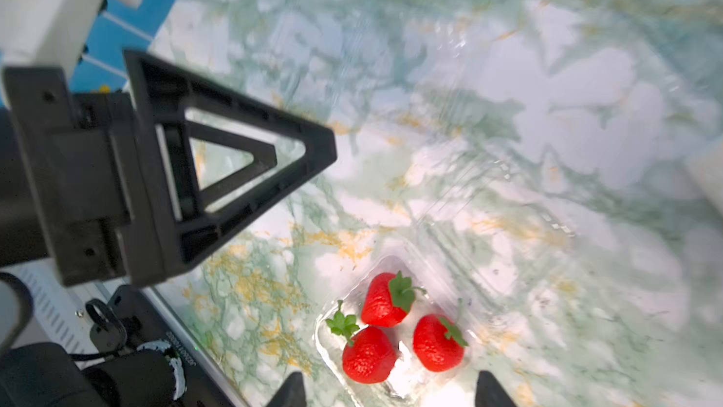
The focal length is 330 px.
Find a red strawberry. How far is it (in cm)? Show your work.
Location: (439, 342)
Edges: (417, 356), (458, 328)
Apparent size = sqrt((458 - 417)^2 + (356 - 328)^2) = 50 px
Physical size ≈ 3.6 cm
Distance = focal length * physical size / apparent size = 330 * 3.6 / 50 = 23.8 cm
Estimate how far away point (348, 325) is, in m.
0.266
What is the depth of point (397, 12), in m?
0.309
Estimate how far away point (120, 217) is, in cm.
10.2
